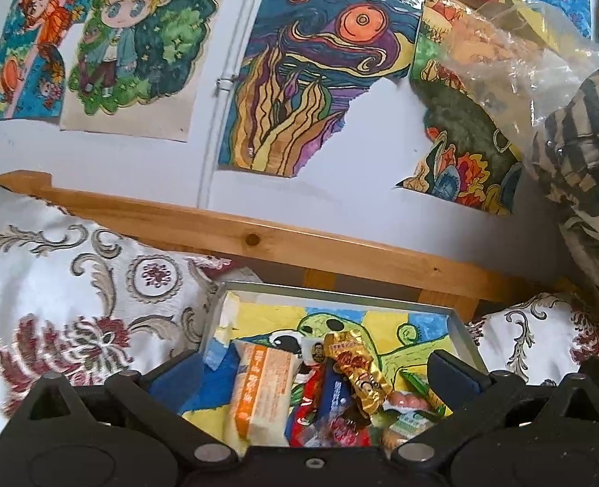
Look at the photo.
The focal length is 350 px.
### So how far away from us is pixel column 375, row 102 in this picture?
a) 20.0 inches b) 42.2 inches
a

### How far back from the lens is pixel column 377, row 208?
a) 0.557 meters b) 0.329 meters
a

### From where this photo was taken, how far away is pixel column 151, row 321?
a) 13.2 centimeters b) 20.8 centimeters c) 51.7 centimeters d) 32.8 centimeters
d

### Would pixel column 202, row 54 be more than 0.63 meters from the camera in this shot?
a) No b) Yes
a

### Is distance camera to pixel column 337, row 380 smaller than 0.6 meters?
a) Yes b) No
a

